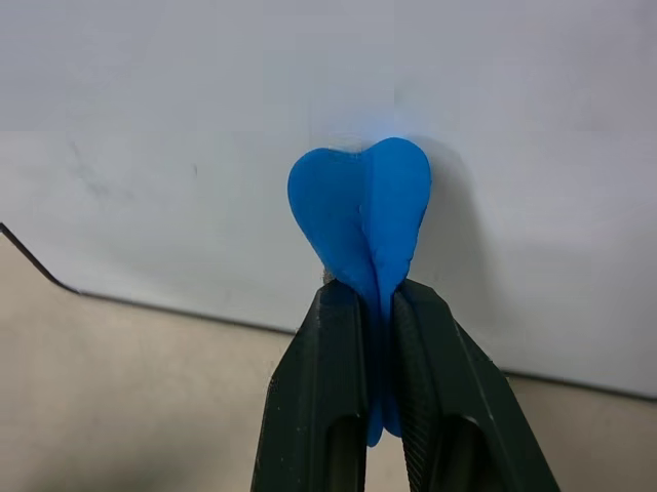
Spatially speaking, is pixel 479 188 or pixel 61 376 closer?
pixel 479 188

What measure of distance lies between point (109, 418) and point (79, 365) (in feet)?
0.104

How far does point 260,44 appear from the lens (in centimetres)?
8.9

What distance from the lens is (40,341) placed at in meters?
0.199

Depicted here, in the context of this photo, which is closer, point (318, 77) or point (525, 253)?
point (318, 77)

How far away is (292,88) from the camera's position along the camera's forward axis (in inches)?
3.83

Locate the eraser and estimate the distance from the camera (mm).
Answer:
(361, 215), 93 mm

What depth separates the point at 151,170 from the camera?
0.126m

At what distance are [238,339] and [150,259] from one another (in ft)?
0.187

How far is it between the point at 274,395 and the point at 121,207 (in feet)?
0.354

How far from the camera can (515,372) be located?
6.80 inches

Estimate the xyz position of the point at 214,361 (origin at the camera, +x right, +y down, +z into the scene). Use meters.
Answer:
(-0.051, 0.055, 0.190)

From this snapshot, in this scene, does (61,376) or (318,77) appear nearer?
(318,77)

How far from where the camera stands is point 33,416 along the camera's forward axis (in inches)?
7.26

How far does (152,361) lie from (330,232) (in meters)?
0.144

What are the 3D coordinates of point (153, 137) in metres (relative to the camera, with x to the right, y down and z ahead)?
(-0.049, -0.031, 0.116)

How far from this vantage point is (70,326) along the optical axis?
0.202 m

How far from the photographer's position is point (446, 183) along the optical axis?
108mm
